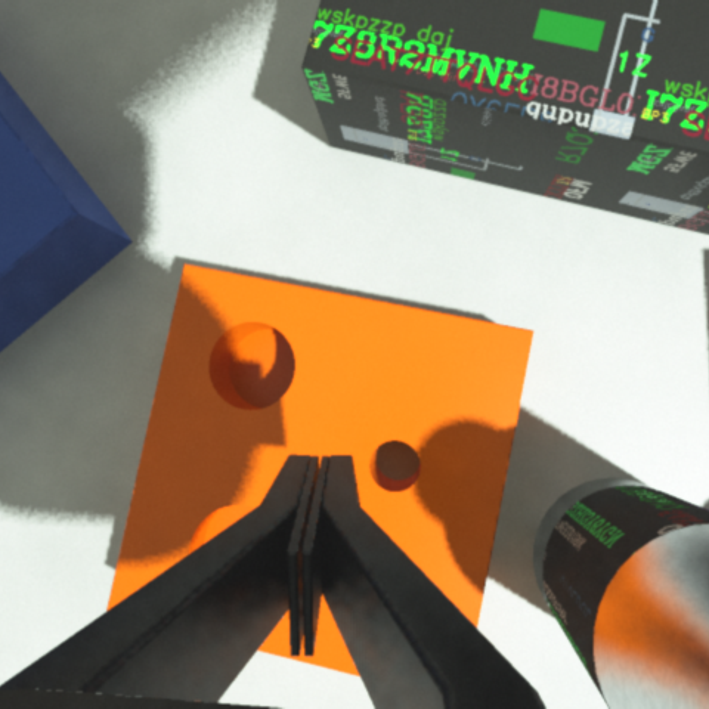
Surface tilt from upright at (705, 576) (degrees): 30
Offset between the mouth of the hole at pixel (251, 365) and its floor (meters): 0.02
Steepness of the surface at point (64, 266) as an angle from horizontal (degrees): 90
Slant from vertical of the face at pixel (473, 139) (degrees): 0
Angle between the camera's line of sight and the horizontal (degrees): 82
